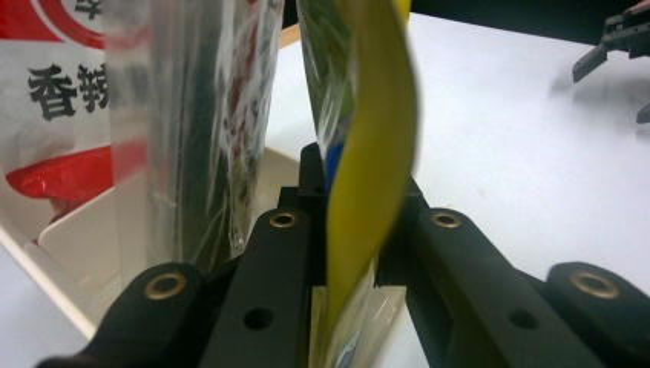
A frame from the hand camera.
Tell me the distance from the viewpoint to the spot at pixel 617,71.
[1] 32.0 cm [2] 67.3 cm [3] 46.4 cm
3
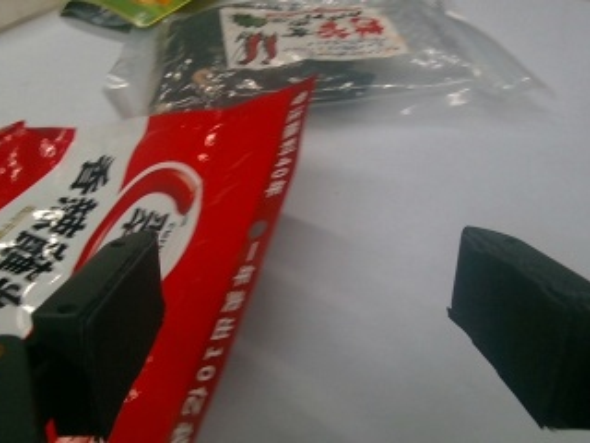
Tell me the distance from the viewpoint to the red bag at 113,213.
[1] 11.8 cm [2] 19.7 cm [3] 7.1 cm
2
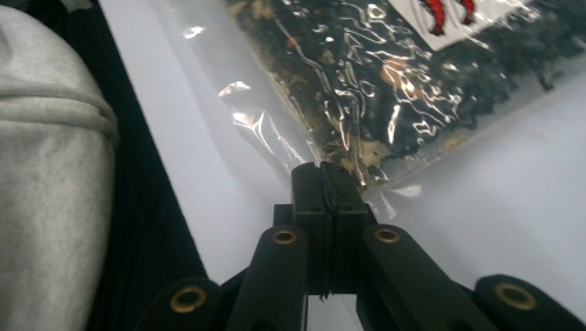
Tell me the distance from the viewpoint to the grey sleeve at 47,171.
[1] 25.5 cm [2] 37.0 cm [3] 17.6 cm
3
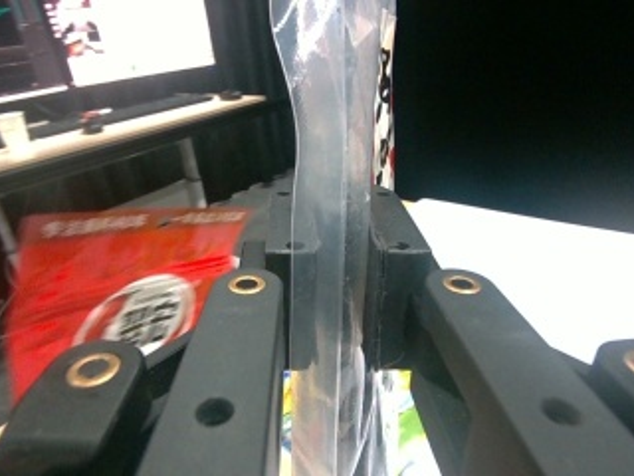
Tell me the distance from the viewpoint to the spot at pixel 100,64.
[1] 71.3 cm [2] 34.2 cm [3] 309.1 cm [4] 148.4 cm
4
